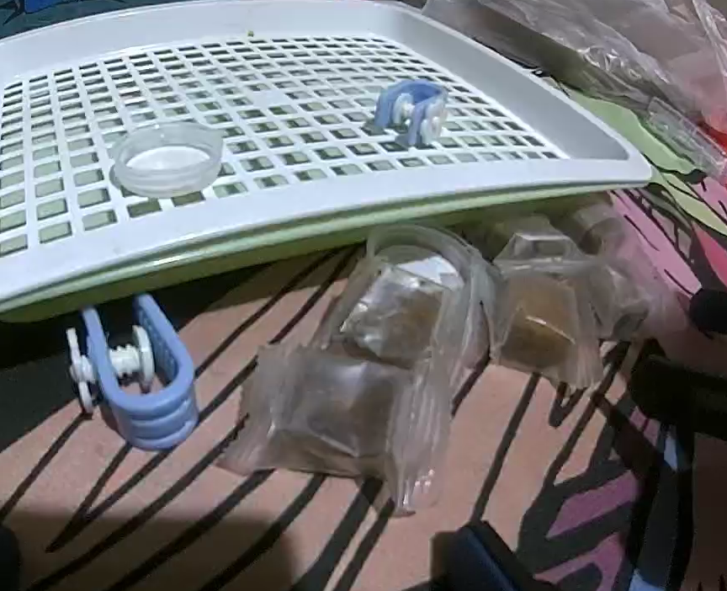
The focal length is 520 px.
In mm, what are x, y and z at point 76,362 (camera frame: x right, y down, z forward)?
(-67, 15, 107)

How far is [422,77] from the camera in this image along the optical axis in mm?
305

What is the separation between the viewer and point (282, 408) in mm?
113

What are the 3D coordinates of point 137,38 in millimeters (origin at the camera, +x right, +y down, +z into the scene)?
(-131, -171, 280)

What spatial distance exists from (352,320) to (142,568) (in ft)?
0.26

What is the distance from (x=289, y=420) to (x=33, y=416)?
70 mm

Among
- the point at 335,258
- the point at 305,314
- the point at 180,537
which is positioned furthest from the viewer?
the point at 335,258

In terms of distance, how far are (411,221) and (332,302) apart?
37mm

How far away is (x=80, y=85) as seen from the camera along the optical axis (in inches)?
9.36

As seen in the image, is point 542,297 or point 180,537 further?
point 542,297

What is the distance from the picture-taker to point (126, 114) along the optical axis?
0.704 ft

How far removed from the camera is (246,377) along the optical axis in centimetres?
13.7

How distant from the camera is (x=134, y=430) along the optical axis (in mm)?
109

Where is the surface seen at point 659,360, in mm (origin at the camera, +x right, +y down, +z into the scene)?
(90, 15, 136)

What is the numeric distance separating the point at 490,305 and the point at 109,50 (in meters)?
0.28

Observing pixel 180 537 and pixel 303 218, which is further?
pixel 303 218

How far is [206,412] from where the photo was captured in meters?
0.13

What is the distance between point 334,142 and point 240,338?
0.11 m

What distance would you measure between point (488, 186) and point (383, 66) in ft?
0.61

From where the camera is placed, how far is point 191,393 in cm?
11.3

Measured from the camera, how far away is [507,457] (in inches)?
5.33

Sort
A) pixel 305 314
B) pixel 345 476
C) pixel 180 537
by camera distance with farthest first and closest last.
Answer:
pixel 305 314 > pixel 345 476 > pixel 180 537

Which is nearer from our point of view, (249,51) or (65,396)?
(65,396)
